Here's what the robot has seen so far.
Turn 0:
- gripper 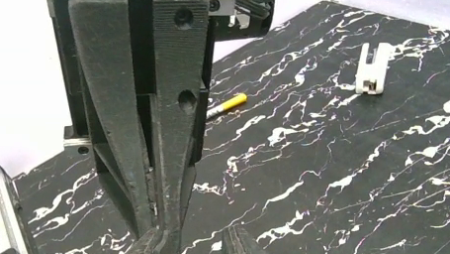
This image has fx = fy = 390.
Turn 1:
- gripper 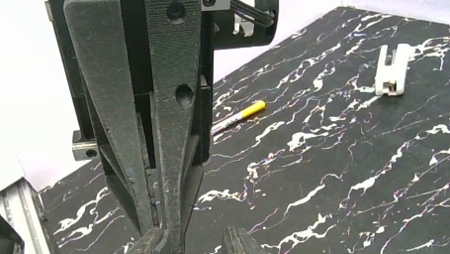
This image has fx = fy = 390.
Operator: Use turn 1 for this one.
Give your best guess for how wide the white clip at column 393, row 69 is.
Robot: 1.5 inches
